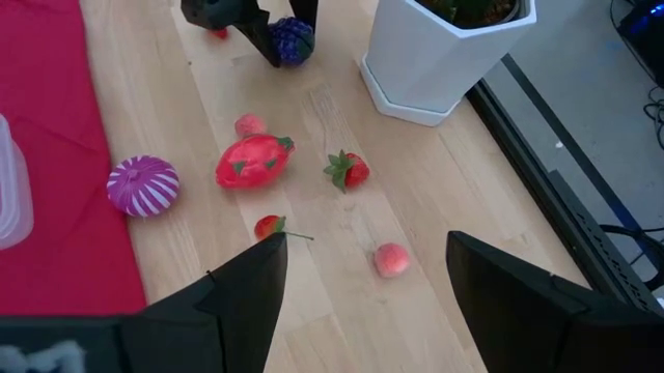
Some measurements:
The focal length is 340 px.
The estimated depth of the surface at column 358, row 187 from the camera is 347 millimeters.
The photo places the surface at column 10, row 146 at a depth of 262 millimeters.
In the real scene, the surface at column 214, row 101 and the surface at column 601, row 174 are separated by 1718 millimeters, point to point.
Checking the surface at column 113, row 241 against the surface at column 509, row 312, the farther from the camera turns out to be the surface at column 113, row 241.
In this image, the depth of the surface at column 214, row 101 is roughly 362 millimeters.
Between the surface at column 51, row 139 and the surface at column 601, row 174, the one that lies farther from the camera is the surface at column 601, row 174.
